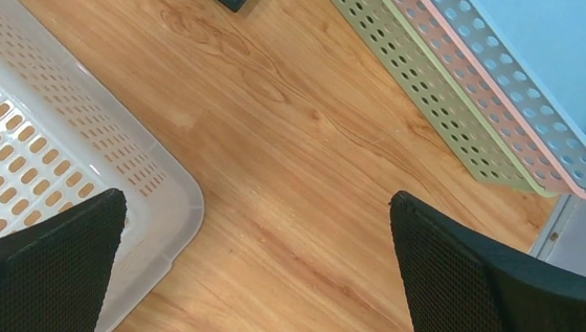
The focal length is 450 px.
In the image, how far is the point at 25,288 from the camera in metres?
0.090

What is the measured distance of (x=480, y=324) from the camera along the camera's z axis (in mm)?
88

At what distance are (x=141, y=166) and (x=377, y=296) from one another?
24.3cm

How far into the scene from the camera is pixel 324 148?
411 mm

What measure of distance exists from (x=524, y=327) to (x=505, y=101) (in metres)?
0.282

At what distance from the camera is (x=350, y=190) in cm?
41.7

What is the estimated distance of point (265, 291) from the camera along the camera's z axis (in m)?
0.394

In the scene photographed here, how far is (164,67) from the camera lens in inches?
14.73

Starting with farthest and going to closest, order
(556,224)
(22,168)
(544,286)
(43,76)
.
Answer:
(556,224), (43,76), (22,168), (544,286)

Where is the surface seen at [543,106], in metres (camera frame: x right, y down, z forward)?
(0.165, -0.040, 0.300)

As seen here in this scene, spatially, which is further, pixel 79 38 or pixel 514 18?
pixel 514 18

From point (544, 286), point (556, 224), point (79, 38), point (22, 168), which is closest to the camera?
point (544, 286)

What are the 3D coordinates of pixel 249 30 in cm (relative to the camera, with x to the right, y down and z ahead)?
(-3.9, -12.1, 39.4)

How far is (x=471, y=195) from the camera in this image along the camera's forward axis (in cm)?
45.1

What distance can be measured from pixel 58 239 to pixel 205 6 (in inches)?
12.70

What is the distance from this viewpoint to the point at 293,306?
40.1cm

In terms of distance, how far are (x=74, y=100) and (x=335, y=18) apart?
239mm

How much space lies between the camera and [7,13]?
0.338 metres

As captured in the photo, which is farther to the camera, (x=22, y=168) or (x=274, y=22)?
(x=274, y=22)

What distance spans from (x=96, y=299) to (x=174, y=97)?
27.0cm

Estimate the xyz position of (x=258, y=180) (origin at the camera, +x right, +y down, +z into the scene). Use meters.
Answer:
(-0.030, 0.012, 0.394)

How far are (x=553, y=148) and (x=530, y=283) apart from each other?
11.44 inches

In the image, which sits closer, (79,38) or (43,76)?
(43,76)
